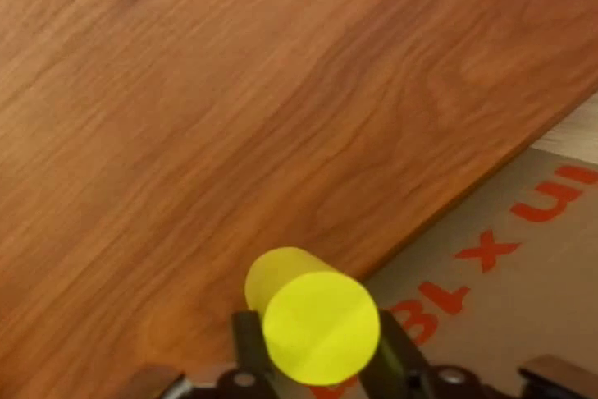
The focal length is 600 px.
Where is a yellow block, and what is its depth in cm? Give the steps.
Location: (312, 303)
Opposite edges: (264, 333), (366, 289)
Size in the image = √((366 − 264)² + (333 − 289)²) = 111 px
Real size ≈ 2.7 cm
Distance from the camera = focal length × real size / size in the image = 600 × 2.7 / 111 = 14.6 cm
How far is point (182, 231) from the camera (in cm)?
26.4
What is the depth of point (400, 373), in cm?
14.2
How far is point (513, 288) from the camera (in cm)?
24.8
